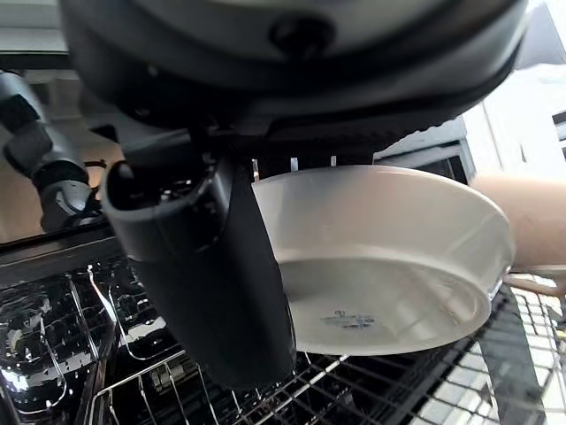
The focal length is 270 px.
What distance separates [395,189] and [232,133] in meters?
0.06

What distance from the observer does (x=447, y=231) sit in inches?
3.88

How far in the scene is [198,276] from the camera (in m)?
0.06

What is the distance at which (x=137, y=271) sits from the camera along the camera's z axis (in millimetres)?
62

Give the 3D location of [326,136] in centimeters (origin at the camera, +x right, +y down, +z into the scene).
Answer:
(1.2, -2.3, 7.2)

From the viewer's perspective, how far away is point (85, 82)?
5.1 cm

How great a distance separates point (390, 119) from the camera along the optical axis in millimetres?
59

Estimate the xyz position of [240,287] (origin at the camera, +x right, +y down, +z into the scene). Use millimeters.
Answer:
(-10, 17, 66)

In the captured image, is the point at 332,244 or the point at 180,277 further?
the point at 332,244

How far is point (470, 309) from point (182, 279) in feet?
0.45

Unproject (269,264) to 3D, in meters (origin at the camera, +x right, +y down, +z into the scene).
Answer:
(-0.004, 0.013, 0.078)

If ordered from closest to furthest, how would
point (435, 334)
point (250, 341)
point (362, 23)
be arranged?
point (362, 23) < point (250, 341) < point (435, 334)

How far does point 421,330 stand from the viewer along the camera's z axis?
166 mm

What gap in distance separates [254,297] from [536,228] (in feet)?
0.64

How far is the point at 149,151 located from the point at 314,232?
0.06 metres

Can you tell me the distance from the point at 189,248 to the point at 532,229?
0.697 ft

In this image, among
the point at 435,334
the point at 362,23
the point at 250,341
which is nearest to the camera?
the point at 362,23

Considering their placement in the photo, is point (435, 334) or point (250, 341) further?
point (435, 334)

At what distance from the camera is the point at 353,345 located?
0.19 metres

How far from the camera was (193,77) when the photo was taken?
4.9 cm

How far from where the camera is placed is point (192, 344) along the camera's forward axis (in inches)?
2.90

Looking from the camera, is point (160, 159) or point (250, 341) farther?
point (250, 341)
